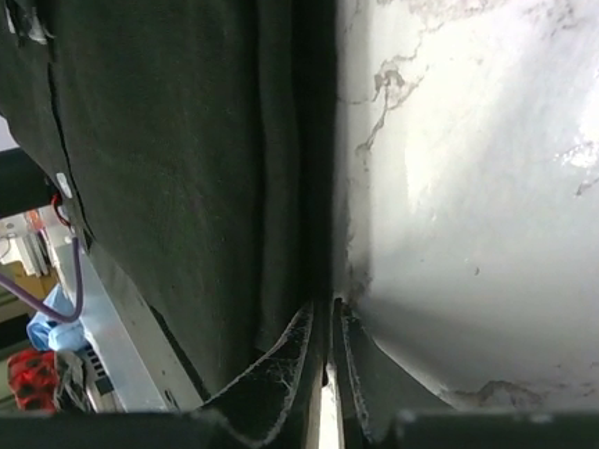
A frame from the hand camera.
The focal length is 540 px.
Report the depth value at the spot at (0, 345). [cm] ~508.3 cm
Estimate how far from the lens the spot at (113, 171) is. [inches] ~7.6 in
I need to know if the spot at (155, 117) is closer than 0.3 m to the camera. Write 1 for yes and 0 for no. 1
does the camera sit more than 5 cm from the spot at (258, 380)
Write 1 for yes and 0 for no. 1
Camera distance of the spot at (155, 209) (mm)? ~172 mm
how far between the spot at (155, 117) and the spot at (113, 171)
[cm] ~5.0 cm
